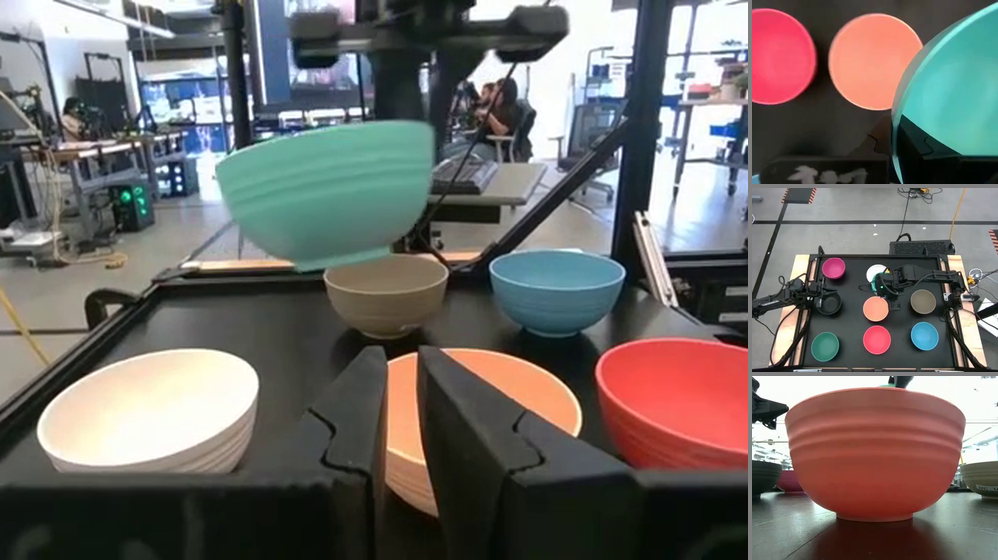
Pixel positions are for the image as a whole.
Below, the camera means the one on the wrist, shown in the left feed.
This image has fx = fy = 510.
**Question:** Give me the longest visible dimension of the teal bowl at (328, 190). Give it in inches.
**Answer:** 5.0 in

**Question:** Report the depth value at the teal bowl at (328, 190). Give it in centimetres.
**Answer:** 28.8 cm

